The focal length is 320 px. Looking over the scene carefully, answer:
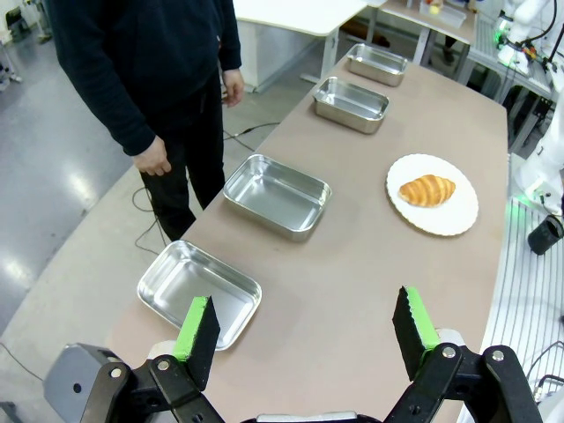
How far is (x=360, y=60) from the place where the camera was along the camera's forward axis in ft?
2.889

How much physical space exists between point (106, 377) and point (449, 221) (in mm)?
672

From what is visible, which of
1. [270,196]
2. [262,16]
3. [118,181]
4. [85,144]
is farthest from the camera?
[85,144]

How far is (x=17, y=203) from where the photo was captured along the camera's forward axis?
169.6 centimetres

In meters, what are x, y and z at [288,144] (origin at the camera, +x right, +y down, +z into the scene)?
(0.015, -0.169, 0.735)

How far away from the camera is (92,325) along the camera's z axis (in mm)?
1329

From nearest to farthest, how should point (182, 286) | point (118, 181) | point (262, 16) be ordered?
point (182, 286), point (262, 16), point (118, 181)

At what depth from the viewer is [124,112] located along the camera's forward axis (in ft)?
1.989

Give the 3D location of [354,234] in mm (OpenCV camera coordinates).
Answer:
(140, 36, 605)

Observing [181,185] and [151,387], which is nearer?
[151,387]

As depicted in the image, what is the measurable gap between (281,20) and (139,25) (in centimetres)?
82.9

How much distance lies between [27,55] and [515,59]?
17.637 ft

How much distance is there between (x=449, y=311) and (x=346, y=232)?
252 mm

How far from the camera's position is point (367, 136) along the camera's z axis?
76.1cm

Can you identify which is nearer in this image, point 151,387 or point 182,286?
point 151,387

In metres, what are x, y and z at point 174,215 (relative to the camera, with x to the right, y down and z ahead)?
(-0.410, -0.003, 1.178)

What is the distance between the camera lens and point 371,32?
2309 mm

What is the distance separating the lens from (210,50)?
0.707 meters

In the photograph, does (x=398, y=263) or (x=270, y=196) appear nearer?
(x=398, y=263)

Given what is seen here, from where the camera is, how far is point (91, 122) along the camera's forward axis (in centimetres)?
212.4

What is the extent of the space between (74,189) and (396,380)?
2.075 meters

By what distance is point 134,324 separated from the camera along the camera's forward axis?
490mm

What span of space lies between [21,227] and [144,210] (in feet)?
3.063
